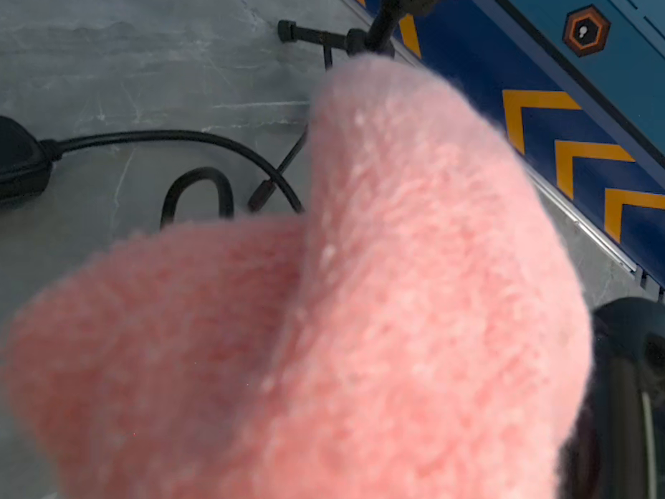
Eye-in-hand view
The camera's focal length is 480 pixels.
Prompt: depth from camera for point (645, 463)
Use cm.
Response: roughly 9.2 cm

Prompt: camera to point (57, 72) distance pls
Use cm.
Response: roughly 35.6 cm

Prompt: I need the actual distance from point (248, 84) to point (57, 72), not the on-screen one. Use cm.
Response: roughly 12.0 cm

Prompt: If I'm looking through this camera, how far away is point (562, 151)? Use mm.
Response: roughly 530 mm

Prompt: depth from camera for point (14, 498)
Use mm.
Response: roughly 255 mm

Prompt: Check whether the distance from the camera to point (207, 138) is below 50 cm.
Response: yes

